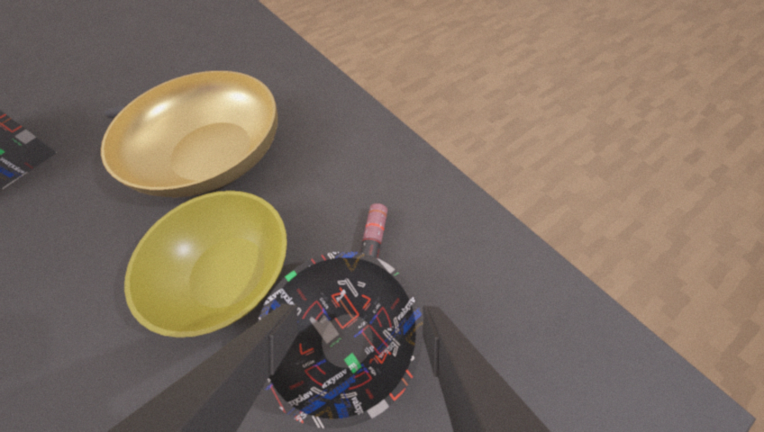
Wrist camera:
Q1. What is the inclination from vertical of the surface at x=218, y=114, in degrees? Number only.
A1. 67

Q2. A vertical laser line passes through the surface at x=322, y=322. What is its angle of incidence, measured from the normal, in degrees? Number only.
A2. 45

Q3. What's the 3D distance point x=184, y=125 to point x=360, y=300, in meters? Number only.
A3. 0.264

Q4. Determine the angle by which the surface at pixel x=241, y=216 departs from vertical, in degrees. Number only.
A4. 38

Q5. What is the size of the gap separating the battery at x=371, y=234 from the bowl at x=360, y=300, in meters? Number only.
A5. 0.018

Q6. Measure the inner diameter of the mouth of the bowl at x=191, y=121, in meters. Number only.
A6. 0.145

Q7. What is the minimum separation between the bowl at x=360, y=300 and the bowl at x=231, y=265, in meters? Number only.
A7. 0.008

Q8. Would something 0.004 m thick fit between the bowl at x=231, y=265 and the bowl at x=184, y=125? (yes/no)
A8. yes

